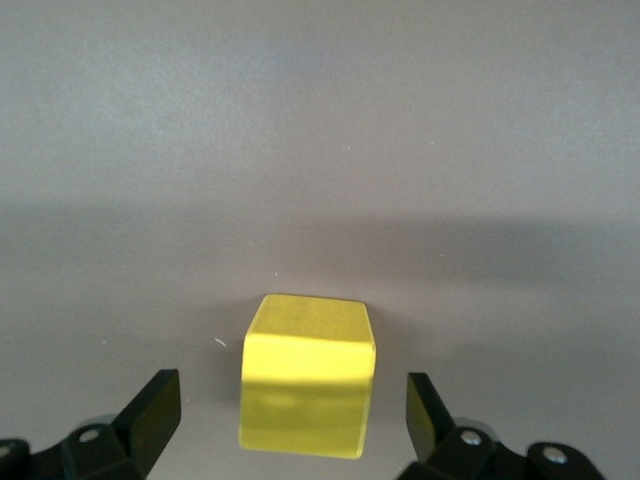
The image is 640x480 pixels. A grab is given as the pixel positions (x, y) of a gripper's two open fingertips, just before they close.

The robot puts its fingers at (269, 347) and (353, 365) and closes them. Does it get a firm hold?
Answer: No

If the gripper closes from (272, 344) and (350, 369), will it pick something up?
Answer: No

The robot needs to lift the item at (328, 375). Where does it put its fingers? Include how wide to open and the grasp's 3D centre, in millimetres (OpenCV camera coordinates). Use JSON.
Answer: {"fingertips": [[232, 353], [390, 369]], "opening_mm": 72, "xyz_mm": [-5, 54, 174]}

